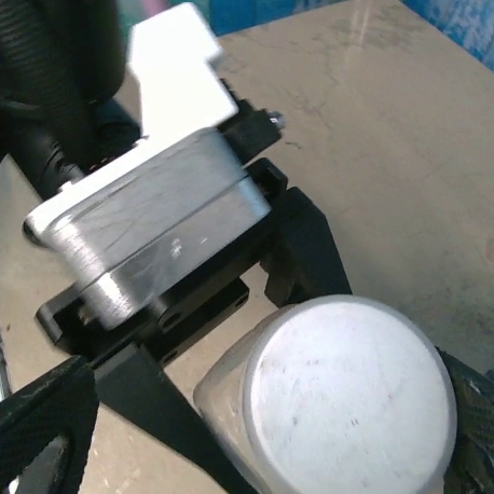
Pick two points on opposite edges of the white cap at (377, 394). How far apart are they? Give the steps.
Physical span ≈ 3.9 cm
Opposite edges: (243, 394), (452, 394)
Span in pixels = 452 - 243 = 209 px
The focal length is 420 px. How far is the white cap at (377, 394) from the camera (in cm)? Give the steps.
Distance from the camera = focal length * physical span / span in pixels = 420 * 3.9 / 209 = 7.8 cm
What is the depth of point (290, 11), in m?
0.76
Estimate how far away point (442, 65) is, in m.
0.62
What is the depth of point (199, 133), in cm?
8.7
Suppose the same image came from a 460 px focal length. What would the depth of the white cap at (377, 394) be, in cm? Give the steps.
Distance from the camera = focal length * physical span / span in pixels = 460 * 3.9 / 209 = 8.6 cm
